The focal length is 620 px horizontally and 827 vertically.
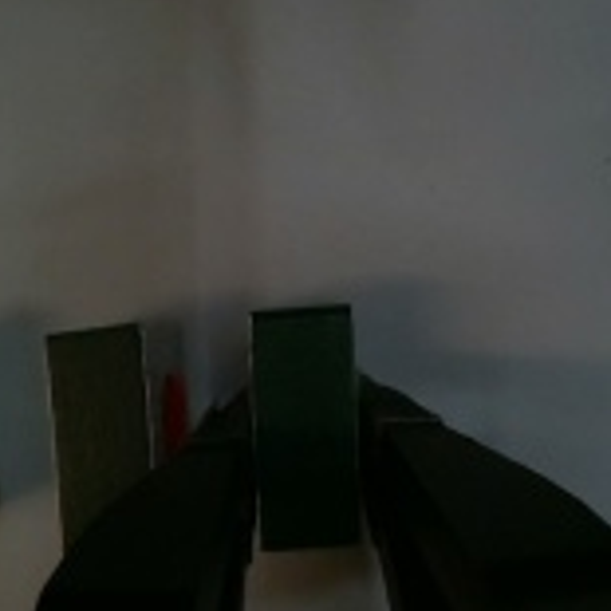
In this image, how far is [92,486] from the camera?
0.407 ft

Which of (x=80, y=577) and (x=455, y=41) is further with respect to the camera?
(x=455, y=41)

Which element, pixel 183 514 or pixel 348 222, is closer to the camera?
pixel 183 514

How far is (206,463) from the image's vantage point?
10.3cm

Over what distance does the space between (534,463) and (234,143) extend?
9.7 cm

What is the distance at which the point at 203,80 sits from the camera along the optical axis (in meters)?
0.159

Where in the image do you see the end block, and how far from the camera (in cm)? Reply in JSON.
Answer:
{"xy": [301, 411], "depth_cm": 11.9}

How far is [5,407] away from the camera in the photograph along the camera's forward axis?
159 millimetres

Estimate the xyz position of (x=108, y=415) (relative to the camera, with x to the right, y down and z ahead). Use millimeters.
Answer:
(-41, 17, 124)

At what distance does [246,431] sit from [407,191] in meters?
0.068

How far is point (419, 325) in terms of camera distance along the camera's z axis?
15.8cm

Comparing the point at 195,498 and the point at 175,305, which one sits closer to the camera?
the point at 195,498

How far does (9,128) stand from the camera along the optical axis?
0.524ft

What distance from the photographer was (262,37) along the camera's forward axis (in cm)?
15.9

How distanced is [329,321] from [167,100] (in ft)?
0.230

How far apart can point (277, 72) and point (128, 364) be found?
7.0 centimetres

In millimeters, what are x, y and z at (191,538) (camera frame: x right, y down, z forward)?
(-16, 24, 82)

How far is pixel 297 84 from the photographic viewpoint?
0.521 ft
